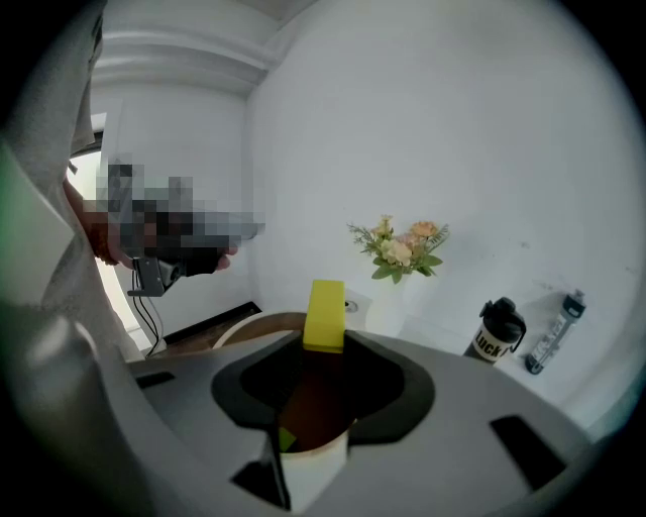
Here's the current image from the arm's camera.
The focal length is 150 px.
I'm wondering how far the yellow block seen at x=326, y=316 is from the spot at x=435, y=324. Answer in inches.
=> Roughly 19.0 inches.
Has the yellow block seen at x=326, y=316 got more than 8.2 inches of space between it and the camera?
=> no
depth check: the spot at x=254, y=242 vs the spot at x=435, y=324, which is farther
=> The spot at x=254, y=242 lies farther out.
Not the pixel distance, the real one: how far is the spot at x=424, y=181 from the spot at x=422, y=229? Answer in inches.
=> Around 7.2 inches.
